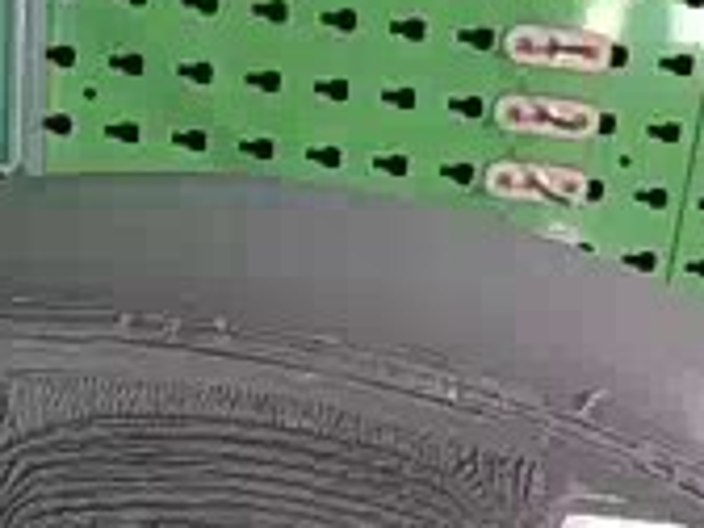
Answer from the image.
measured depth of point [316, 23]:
69.3 cm.
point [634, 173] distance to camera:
71.6 cm.
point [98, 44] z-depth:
70.2 cm.
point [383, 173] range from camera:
72.1 cm.
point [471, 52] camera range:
69.5 cm.
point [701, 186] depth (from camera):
71.8 cm.
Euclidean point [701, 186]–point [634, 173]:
5.7 cm.
